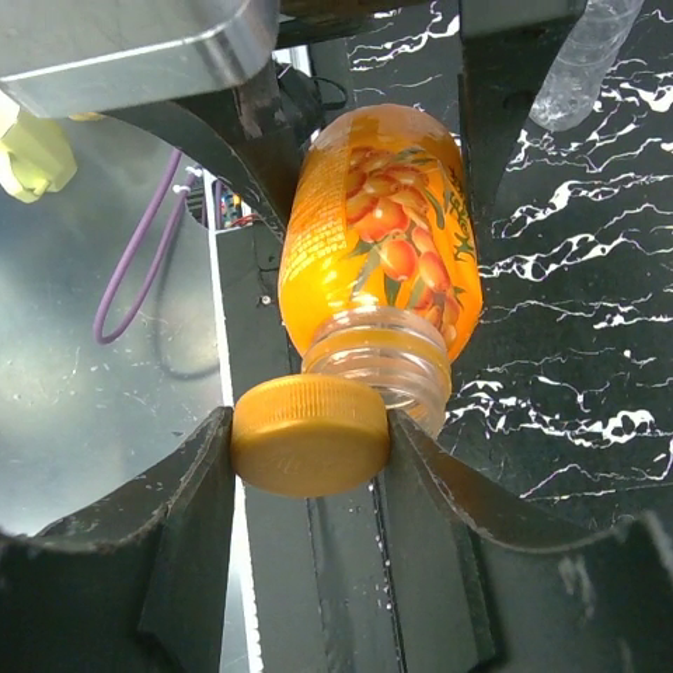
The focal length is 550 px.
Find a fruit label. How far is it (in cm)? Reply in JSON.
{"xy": [380, 232], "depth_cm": 14.9}
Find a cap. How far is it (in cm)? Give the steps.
Position in the image: (309, 431)
Opposite edges: (233, 436), (387, 436)
Size in pixels = 387 - 233 = 154 px
Physical size ~ 3.5 cm
Depth = focal length * physical size / size in pixels = 550 * 3.5 / 154 = 12.5 cm
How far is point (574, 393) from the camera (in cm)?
48.1
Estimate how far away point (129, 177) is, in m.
0.599
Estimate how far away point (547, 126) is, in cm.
53.4
